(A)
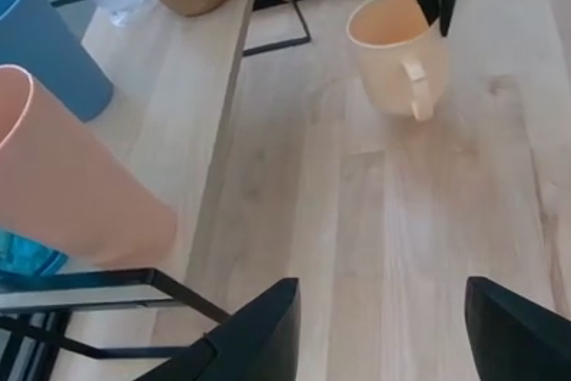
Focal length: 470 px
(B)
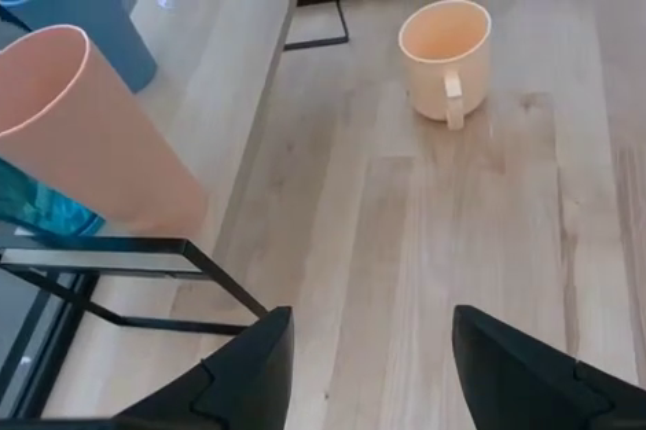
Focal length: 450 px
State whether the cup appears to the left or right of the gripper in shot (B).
Right.
